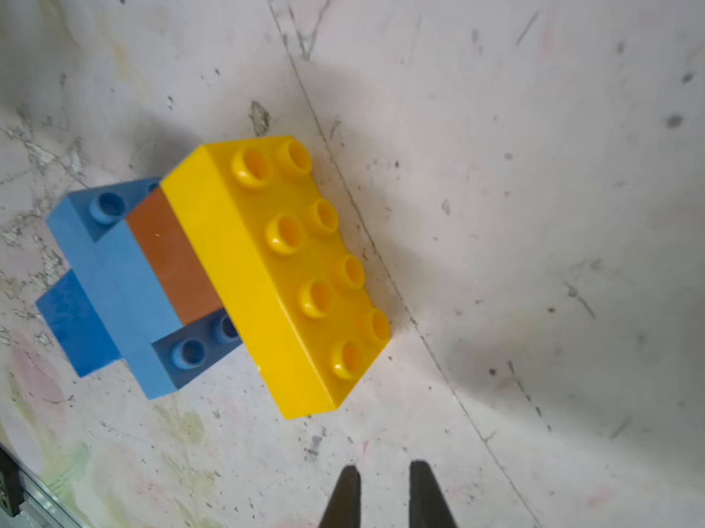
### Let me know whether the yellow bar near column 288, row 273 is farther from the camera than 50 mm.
yes

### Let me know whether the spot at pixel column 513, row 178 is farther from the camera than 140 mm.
no

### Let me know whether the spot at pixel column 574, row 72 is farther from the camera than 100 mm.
no

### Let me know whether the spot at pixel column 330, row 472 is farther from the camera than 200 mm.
no

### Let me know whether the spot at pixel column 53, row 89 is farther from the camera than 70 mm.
yes

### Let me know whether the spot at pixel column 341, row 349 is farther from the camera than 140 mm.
no

